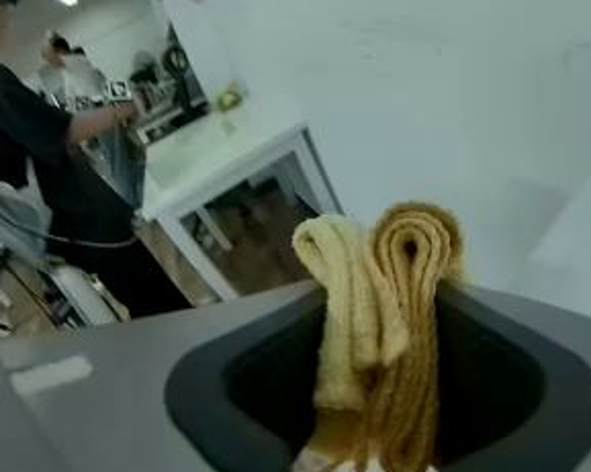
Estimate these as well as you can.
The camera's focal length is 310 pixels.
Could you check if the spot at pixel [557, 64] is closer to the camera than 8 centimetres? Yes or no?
No.

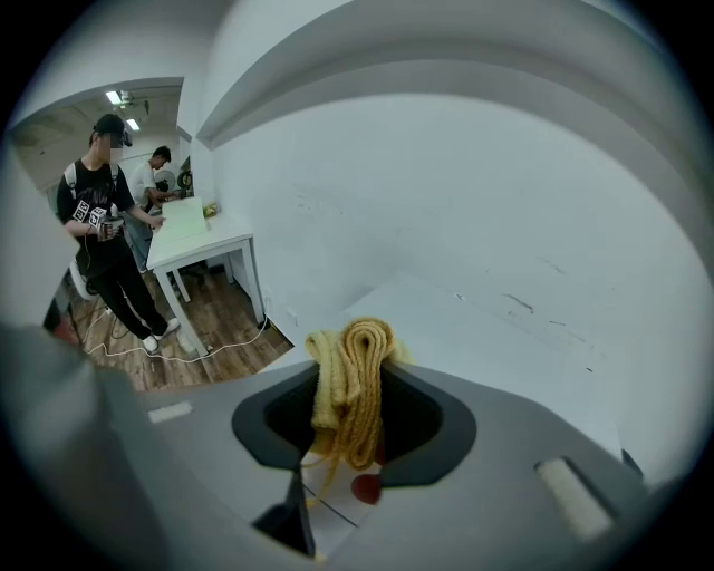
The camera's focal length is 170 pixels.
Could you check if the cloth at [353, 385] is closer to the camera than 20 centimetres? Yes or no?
Yes.

